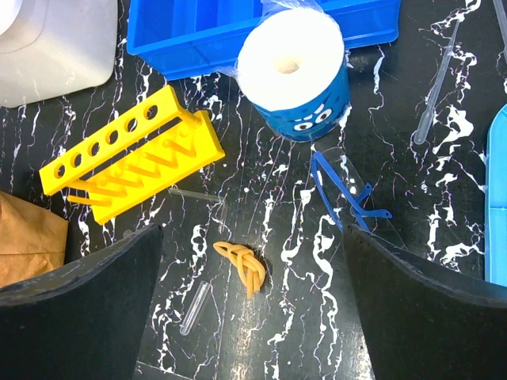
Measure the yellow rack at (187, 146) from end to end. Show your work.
Actual size: about 21.9 cm
Endpoints: (74, 189), (207, 114)
Size in the image = sqrt((207 - 74)^2 + (189 - 114)^2) = 153 px
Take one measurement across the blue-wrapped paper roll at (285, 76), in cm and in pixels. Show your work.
Actual size: about 10.8 cm
Endpoints: (238, 82), (345, 69)
Size in the image = sqrt((345 - 238)^2 + (82 - 69)^2) = 108 px
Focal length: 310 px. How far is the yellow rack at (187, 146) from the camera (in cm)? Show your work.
Depth = focal length * actual size / size in the image = 310 * 21.9 / 153 = 44.4 cm
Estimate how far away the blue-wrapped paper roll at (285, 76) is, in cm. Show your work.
Depth = focal length * actual size / size in the image = 310 * 10.8 / 108 = 31.0 cm
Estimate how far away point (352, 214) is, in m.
0.365
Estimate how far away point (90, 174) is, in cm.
51.7
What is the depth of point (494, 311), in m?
0.056
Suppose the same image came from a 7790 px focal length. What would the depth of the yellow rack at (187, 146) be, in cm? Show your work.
Depth = focal length * actual size / size in the image = 7790 * 21.9 / 153 = 1115.0 cm
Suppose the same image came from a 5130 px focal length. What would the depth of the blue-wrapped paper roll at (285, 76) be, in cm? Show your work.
Depth = focal length * actual size / size in the image = 5130 * 10.8 / 108 = 513.0 cm
